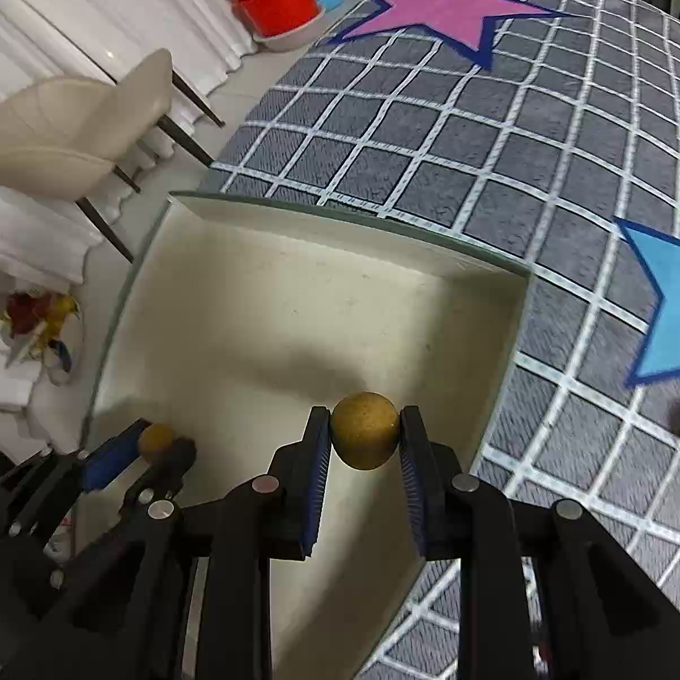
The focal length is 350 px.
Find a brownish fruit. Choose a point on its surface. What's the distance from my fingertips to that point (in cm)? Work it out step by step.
Where the fingertips would meet: at (365, 425), depth ≈ 12.9 cm
Brownish fruit: at (366, 420), depth ≈ 10.5 cm
Ahead = object depth − fingertip depth = 10.5 − 12.9 = -2.4 cm
Right of the fingertips ≈ 0.0 cm
Down from the fingertips ≈ -0.9 cm
Straight-line distance = √(ahead² + right² + down²) = √((-2.4)² + 0.0² + (-0.9)²) = 2.6 cm
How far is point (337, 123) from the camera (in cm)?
20.5
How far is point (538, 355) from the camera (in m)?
0.142
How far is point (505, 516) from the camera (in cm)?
6.1
